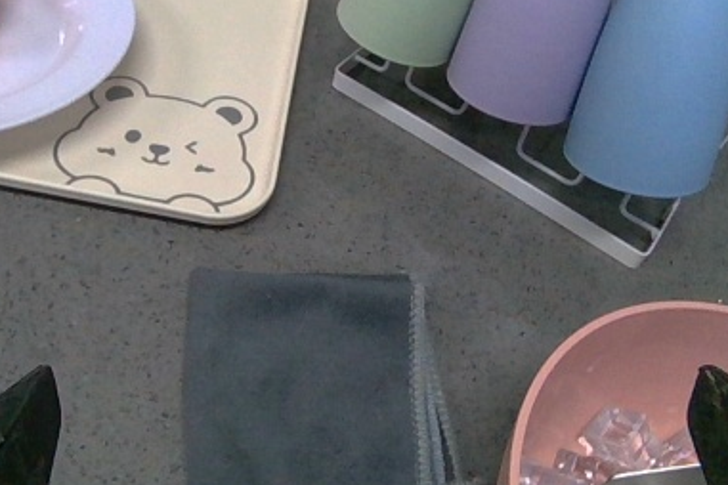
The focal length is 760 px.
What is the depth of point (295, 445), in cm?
33.4
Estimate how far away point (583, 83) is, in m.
0.41
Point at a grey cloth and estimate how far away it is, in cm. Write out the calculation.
Pixel: (316, 421)
Edges: (184, 400), (444, 400)
Size in pixels = 444 - 184 = 260 px
Actual size ~ 12.2 cm
Distance from the camera = focal length * actual size / size in pixels = 760 * 12.2 / 260 = 35.7 cm
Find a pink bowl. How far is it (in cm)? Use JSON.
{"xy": [637, 358], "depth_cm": 31.5}
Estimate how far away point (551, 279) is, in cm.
43.3
